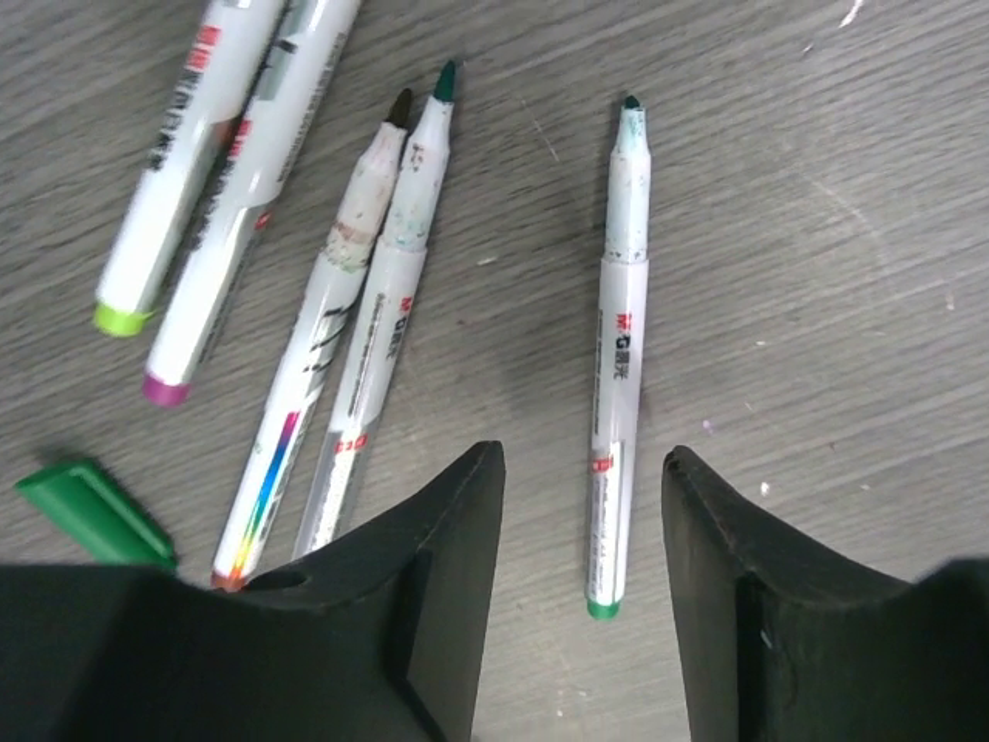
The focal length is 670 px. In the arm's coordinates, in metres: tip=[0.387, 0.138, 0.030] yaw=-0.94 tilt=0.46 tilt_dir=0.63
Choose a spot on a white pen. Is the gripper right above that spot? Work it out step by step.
White pen: pixel (232, 235)
Spot straight below the gripper: (579, 427)
Offset right in the image ≈ -0.068 m
Offset up in the image ≈ 0.050 m
Image right, in the arm's axes = (cos(yaw), sin(yaw)) = (cos(-0.94), sin(-0.94)) = (0.590, -0.808)
Image up, in the arm's axes = (-sin(yaw), cos(yaw)) = (0.808, 0.590)
Move = offset right · image right + offset up · image up = -0.068 · (0.590, -0.808) + 0.050 · (0.808, 0.590) = (0.000, 0.084) m
Target = tip + move = (0.387, 0.138) + (0.000, 0.084) = (0.387, 0.222) m
Length of the move = √(0.000² + 0.084²) = 0.084 m
Lined up (within 0.02 m)? 0.084 ≥ 0.02, so no
